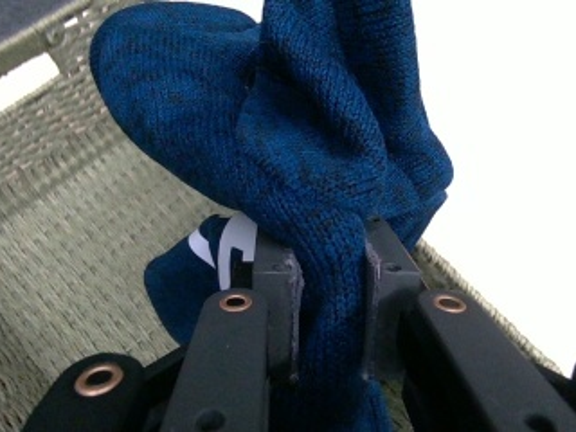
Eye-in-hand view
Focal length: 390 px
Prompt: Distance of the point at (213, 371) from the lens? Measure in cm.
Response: 5.5

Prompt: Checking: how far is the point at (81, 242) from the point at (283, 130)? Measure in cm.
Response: 30.1

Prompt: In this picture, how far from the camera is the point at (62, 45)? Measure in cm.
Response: 28.8

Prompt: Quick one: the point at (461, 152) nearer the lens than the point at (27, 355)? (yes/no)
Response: no

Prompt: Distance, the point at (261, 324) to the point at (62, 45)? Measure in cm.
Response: 31.3

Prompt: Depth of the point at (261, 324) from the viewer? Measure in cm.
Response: 6.5

